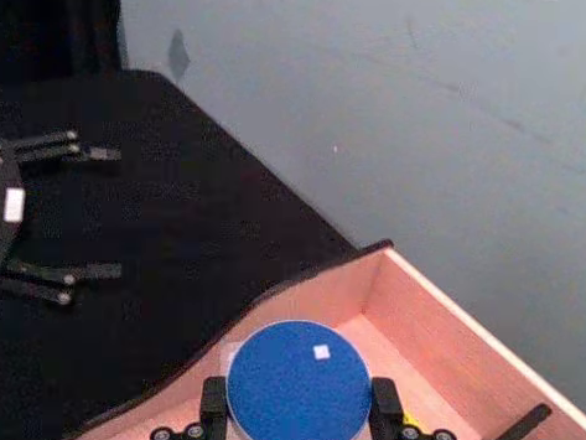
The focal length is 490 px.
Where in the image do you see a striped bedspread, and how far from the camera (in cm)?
I can't spot any striped bedspread.
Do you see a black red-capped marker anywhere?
No
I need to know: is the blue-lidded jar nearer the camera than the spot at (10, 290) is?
Yes
